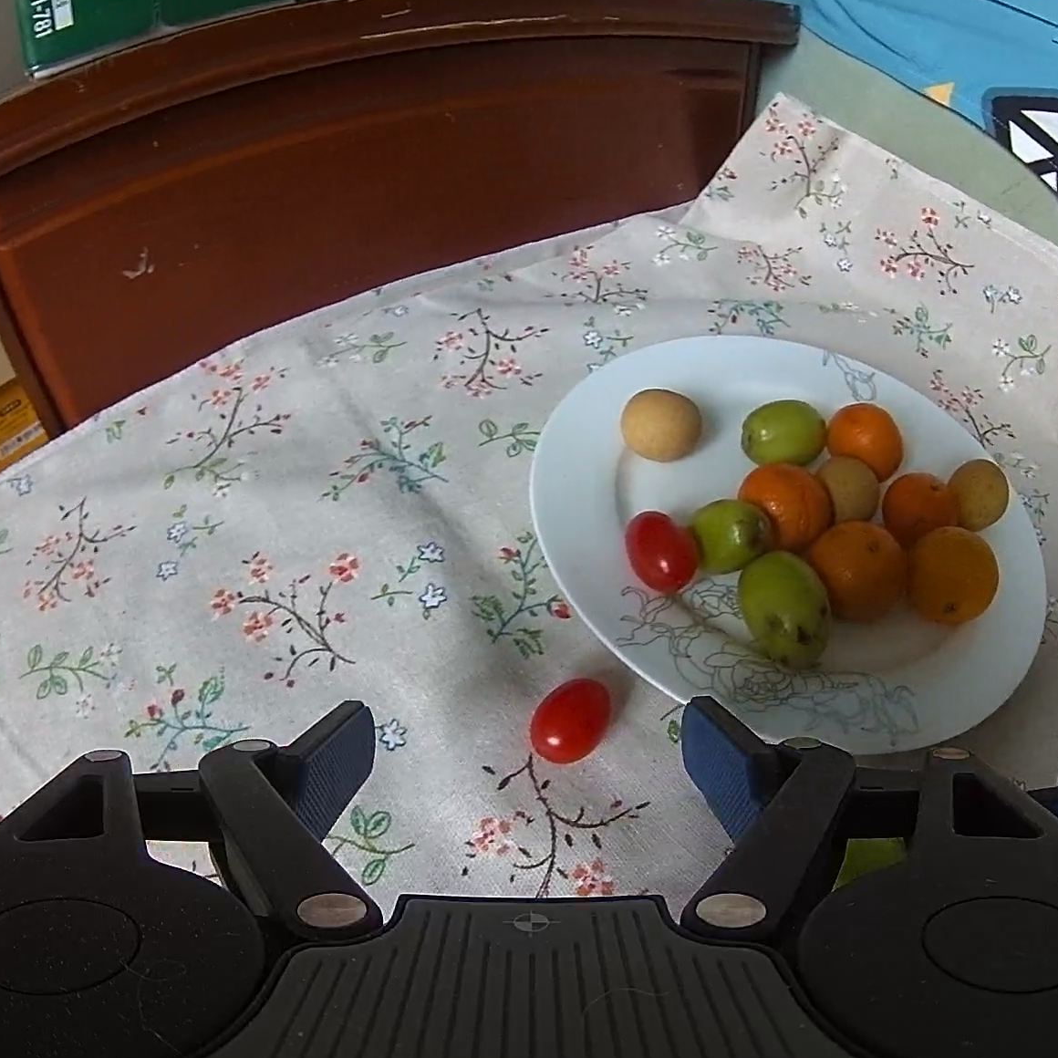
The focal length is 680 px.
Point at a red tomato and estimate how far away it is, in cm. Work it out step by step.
Pixel: (569, 722)
Endpoints: (542, 757), (600, 684)
Size in the image = √((600 - 542)² + (757 - 684)²) = 93 px
True size ≈ 2.6 cm
Distance = focal length × true size / size in the image = 680 × 2.6 / 93 = 19.0 cm
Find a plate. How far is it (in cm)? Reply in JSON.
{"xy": [904, 681], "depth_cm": 19.1}
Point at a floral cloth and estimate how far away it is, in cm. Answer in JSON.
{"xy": [301, 524], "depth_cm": 24.4}
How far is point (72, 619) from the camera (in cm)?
21.4
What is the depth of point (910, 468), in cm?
26.3
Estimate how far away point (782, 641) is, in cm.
19.0
